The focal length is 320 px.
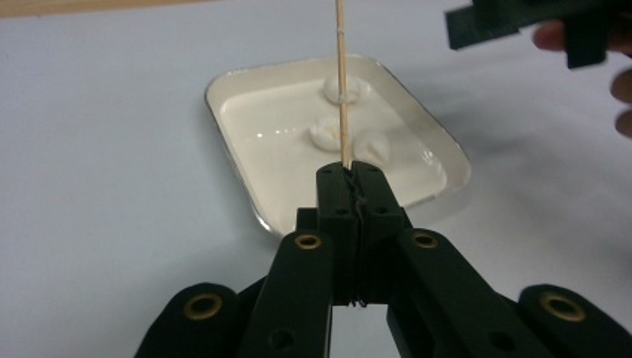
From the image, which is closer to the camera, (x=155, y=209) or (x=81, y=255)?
(x=81, y=255)

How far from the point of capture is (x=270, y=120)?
237mm

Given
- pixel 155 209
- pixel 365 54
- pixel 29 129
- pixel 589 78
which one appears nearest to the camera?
pixel 155 209

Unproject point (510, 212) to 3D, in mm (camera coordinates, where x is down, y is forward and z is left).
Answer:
(23, 221, -135)

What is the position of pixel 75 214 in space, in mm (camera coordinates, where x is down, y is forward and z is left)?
(19, 174, 130)

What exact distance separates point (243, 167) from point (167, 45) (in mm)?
155

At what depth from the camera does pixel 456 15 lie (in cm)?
19.5

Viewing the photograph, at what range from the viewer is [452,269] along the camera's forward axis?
63 millimetres

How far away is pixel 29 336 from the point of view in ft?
0.45

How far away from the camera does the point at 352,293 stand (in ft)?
0.26

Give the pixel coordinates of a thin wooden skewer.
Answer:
(342, 82)

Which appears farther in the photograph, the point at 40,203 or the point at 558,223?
the point at 558,223

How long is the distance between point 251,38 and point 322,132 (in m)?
0.15

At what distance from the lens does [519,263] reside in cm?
19.8

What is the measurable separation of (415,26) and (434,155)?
20.6 centimetres

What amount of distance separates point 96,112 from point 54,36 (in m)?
0.10

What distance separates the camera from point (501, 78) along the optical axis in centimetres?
32.7

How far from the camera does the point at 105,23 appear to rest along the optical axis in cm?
28.4
